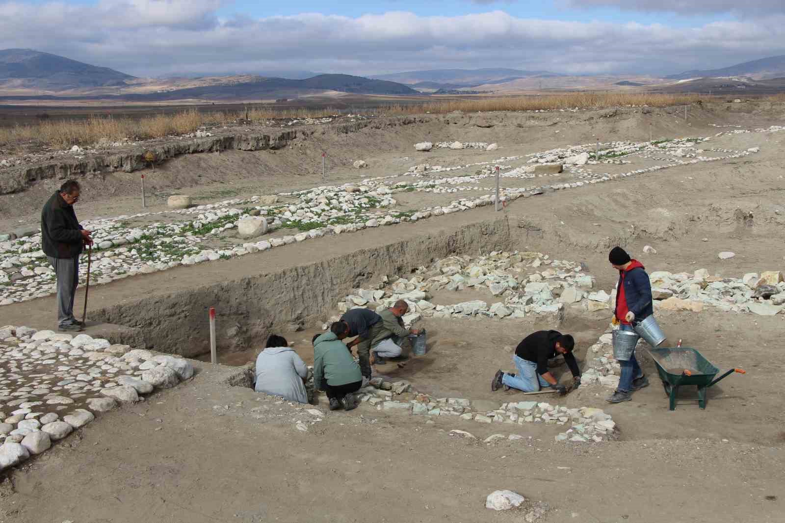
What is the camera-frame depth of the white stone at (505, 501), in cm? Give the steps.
Opposite edges: (485, 500), (525, 500)
Real size parallel to the image plane ~ 25.0 cm
Apparent size = 525 - 485 = 40 px
Focal length ~ 660 px
Depth = focal length * real size / apparent size = 660 * 25.0 / 40 = 412.5 cm
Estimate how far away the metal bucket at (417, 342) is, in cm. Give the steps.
Opposite edges: (418, 329), (422, 355)
Real size parallel to the image plane ~ 35.2 cm
Apparent size = sqrt((422 - 418)**2 + (355 - 329)**2) = 26 px
Depth = focal length * real size / apparent size = 660 * 35.2 / 26 = 893.5 cm
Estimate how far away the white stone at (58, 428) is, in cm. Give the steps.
Opposite edges: (48, 422), (64, 437)
Real size parallel to the image plane ~ 17.1 cm
Apparent size = sqrt((64 - 48)**2 + (437 - 422)**2) = 22 px
Depth = focal length * real size / apparent size = 660 * 17.1 / 22 = 513.0 cm
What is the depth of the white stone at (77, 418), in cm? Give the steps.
Opposite edges: (68, 423), (91, 412)
Real size parallel to the image plane ~ 20.3 cm
Apparent size = sqrt((91 - 68)**2 + (423 - 412)**2) = 25 px
Depth = focal length * real size / apparent size = 660 * 20.3 / 25 = 535.9 cm
